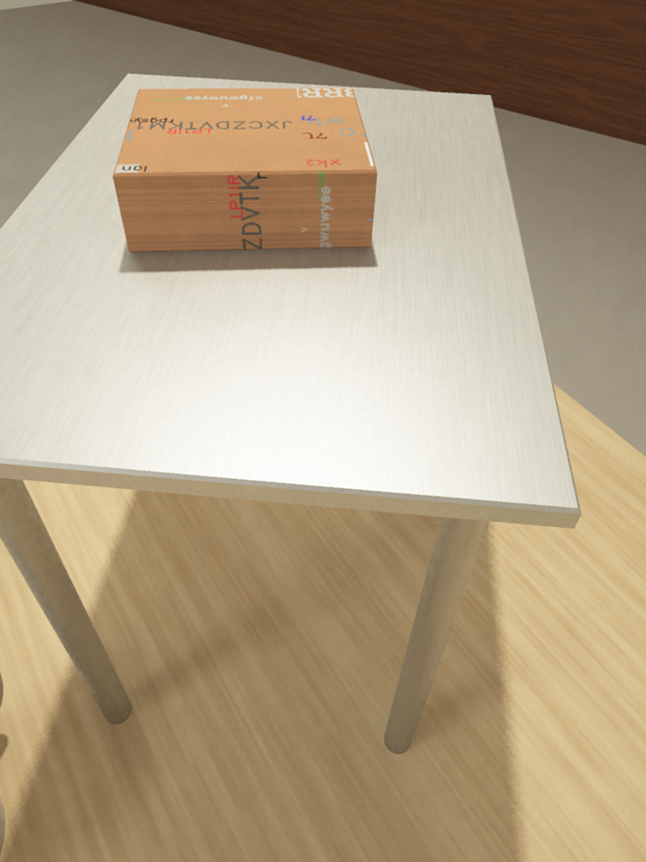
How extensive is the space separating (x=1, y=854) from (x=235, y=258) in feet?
0.980

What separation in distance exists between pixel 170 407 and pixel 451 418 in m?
0.076

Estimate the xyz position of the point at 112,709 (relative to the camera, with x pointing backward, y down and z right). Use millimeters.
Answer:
(-340, 143, -108)

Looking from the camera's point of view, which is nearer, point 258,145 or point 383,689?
point 258,145

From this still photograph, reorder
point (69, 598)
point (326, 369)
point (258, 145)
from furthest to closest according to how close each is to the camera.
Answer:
point (69, 598)
point (258, 145)
point (326, 369)

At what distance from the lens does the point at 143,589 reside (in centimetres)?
41.0

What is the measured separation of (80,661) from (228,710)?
0.098 m

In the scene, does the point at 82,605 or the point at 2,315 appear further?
the point at 82,605

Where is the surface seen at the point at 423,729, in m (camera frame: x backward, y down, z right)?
(-0.356, 0.160, 0.054)

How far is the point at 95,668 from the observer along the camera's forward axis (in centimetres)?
30.6

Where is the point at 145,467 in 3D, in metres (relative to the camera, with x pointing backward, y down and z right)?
(-0.164, 0.009, -0.044)

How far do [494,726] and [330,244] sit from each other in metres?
0.273

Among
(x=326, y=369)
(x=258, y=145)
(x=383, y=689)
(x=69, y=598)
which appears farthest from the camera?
(x=383, y=689)

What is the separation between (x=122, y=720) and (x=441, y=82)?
10.398ft

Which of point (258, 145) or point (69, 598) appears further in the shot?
point (69, 598)

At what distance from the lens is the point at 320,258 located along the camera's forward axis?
0.230m

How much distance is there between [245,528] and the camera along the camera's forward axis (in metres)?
0.443

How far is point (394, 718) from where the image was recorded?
320 mm

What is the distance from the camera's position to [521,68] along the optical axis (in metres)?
2.734

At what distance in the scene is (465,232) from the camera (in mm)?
244

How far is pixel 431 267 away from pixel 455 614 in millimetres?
125

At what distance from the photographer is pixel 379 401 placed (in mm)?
182

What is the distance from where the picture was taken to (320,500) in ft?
0.537
